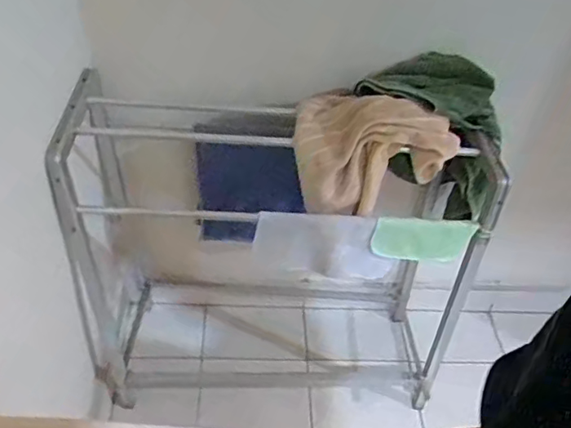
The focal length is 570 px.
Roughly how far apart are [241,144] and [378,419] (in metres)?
1.056

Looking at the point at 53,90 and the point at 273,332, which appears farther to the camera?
the point at 273,332

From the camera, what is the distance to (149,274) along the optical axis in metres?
1.739

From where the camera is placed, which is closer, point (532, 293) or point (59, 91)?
point (59, 91)

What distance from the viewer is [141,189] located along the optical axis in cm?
152.1

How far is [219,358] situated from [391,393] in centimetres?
51.8

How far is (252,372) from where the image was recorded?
5.244ft

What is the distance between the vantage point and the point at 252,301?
5.998 ft

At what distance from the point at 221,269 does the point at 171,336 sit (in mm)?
251

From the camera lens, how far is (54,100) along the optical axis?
4.307 feet

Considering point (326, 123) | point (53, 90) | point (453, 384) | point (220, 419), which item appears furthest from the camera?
point (453, 384)

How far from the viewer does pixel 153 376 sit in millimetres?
1532

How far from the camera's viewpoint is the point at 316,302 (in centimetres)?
182.4

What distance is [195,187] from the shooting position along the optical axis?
4.682 feet

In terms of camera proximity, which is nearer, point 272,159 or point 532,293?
point 272,159

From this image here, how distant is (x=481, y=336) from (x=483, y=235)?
0.841 m

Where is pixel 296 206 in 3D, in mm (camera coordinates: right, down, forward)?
(23, -16, 1185)

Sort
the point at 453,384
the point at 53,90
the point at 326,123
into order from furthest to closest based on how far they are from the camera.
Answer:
the point at 453,384 > the point at 53,90 > the point at 326,123

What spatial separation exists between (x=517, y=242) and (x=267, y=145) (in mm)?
967

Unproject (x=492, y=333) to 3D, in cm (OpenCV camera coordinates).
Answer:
(67.5, 39.0, 187.1)

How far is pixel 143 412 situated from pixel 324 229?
825 mm

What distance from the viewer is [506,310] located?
1894 mm

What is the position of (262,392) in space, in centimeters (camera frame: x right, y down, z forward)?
(-6.4, 49.2, 158.5)
